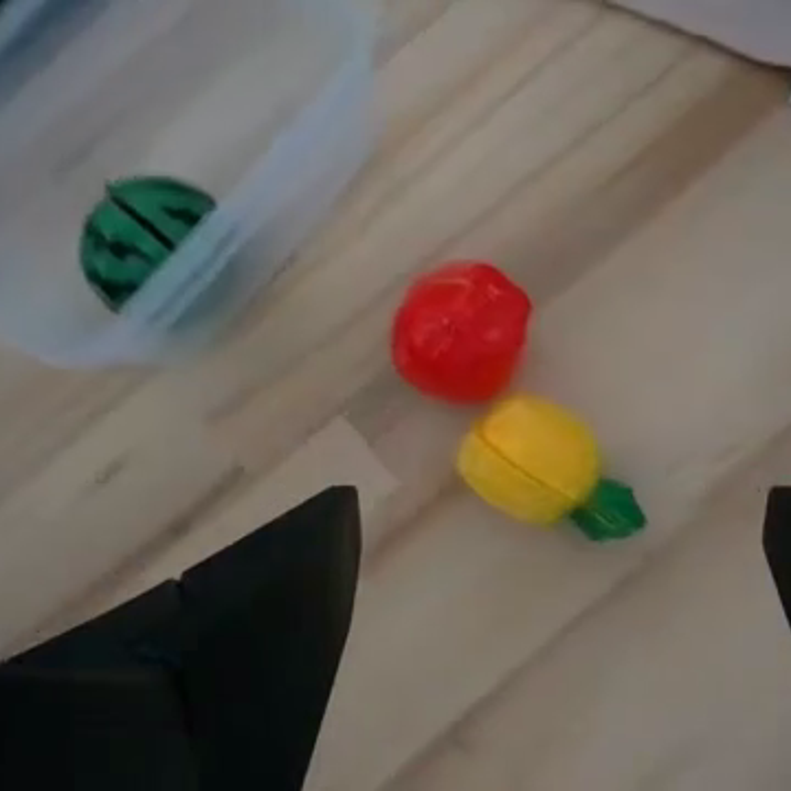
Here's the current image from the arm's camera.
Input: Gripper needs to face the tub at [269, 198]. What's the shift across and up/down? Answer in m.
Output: left: 0.12 metres and up: 0.03 metres
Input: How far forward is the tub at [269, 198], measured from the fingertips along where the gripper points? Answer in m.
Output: 0.23 metres
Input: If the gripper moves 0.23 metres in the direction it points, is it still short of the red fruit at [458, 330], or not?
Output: no
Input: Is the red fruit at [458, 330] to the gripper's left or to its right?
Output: left
